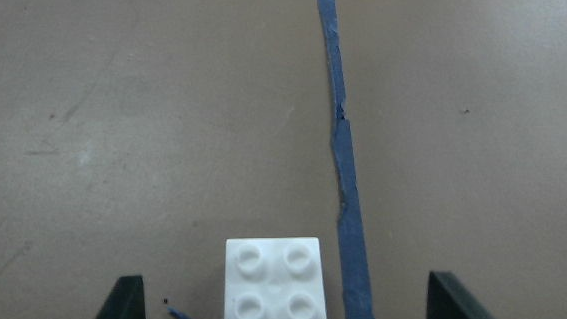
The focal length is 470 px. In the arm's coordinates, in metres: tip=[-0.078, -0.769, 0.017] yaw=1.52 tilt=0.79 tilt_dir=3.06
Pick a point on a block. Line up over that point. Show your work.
Block: at (274, 292)
Going straight down, the gripper lands at: (283, 285)
Error right in the picture ~ -0.004 m
Error up in the picture ~ -0.007 m
Picture right, in the arm's axes = (cos(yaw), sin(yaw)) = (cos(1.52), sin(1.52)) = (0.051, 0.999)
Picture up, in the arm's axes = (-sin(yaw), cos(yaw)) = (-0.999, 0.051)
Move = error right * picture right + error up * picture up = -0.004 * (0.051, 0.999) + (-0.007) * (-0.999, 0.051) = (0.007, -0.004) m
Target = tip + move = (-0.078, -0.769) + (0.007, -0.004) = (-0.071, -0.773) m
Length of the move = sqrt(0.007**2 + (-0.004)**2) = 0.008 m
Lined up already (within 0.02 m)? 0.008 < 0.02, so yes
